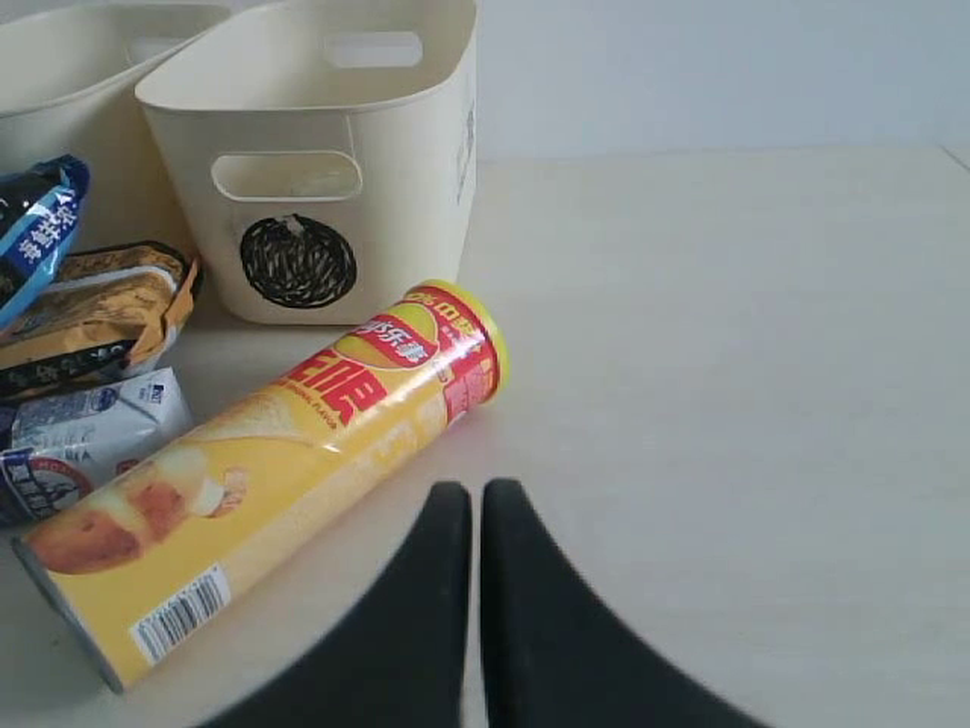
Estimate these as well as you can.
To line up with the blue-and-white carton at column 84, row 440, the gripper must shift left.
For the fingertips to be even with the yellow-orange tube at column 290, row 457, the arm must advance 158 millimetres.
The off-center distance of the orange-brown bag at column 91, row 311 from the gripper centerline is 184 millimetres to the left.
To line the gripper up with the yellow-orange tube at column 290, row 457, it needs to move 73 millimetres to the left.
Looking down the gripper's axis, the fingertips are behind the blue-and-white carton at column 84, row 440 by 191 millimetres.
